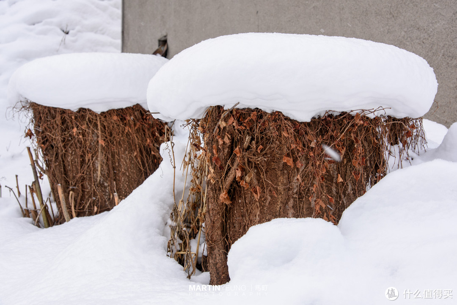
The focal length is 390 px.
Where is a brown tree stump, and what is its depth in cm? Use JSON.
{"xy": [289, 168], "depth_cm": 119.7}
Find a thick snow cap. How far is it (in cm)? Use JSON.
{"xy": [293, 76], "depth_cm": 107.1}
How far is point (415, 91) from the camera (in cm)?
118.8
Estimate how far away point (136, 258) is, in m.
1.294
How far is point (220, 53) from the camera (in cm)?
111.2
